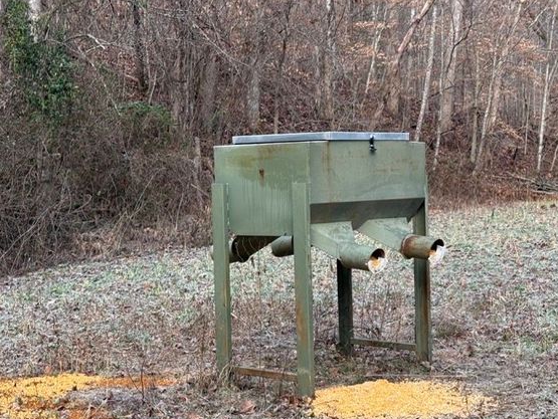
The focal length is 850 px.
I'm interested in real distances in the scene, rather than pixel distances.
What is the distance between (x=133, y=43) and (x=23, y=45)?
337 cm

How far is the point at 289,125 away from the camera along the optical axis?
21084 millimetres

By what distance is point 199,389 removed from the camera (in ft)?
19.2

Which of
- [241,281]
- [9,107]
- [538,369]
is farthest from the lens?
[9,107]

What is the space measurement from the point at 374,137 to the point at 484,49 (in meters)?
21.5

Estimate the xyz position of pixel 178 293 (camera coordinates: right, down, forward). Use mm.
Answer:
(-1124, 947, 9525)

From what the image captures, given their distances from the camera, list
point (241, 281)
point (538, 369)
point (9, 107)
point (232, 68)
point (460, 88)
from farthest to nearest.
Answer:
1. point (460, 88)
2. point (232, 68)
3. point (9, 107)
4. point (241, 281)
5. point (538, 369)

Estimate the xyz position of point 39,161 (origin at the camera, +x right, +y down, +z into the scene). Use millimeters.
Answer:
(-3738, -751, 13505)

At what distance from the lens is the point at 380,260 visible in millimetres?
5336

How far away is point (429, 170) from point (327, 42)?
4.16m

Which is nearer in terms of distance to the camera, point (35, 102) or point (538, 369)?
point (538, 369)

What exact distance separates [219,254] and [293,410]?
129 centimetres

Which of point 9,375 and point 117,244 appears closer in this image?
point 9,375

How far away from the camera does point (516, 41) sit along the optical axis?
81.2 feet

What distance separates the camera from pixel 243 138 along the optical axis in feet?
19.5

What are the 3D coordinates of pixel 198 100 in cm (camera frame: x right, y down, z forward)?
(-172, -233, 1837)

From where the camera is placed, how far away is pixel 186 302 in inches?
353

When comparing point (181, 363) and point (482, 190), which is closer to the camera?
point (181, 363)

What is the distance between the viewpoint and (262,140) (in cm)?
580

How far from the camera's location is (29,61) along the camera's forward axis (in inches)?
548

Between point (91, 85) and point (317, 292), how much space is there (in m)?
7.18

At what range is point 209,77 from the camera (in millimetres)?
18417

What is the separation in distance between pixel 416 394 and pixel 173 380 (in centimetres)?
179
